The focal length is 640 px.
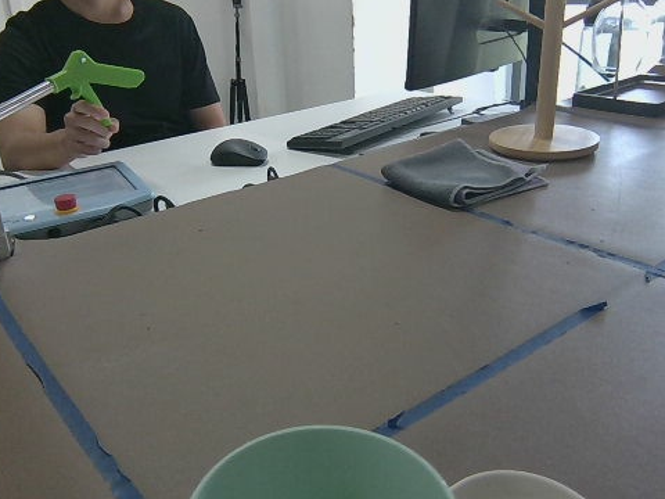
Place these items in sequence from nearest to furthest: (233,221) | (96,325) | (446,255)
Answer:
1. (96,325)
2. (446,255)
3. (233,221)

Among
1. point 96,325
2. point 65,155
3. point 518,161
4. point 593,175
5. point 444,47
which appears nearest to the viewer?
point 96,325

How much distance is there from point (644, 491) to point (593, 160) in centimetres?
52.9

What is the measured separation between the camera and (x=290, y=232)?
58.9cm

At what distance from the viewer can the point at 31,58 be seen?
1.33 meters

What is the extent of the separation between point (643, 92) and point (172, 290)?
0.84 m

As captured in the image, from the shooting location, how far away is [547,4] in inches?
28.44

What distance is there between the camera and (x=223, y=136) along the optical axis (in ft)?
4.49

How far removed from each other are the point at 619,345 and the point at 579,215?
221 mm

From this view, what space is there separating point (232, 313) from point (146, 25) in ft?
3.89

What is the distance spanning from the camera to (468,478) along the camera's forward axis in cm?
28.3

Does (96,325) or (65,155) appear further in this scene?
(65,155)

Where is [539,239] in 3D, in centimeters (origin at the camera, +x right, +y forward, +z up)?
(17.4, 55.0, 0.9)

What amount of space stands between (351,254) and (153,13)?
115.3 centimetres

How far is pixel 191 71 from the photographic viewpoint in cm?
152.8

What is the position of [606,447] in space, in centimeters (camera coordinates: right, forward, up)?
(13.3, 31.6, -9.6)

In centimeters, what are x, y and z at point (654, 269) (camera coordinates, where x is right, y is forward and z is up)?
(24.0, 48.8, -1.5)

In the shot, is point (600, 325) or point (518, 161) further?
point (518, 161)

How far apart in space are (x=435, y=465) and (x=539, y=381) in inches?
3.64

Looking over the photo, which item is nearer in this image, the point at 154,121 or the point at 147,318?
the point at 147,318

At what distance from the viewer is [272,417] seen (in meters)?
0.35

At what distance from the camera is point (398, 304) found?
45.6 cm

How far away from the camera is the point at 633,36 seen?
1074 millimetres
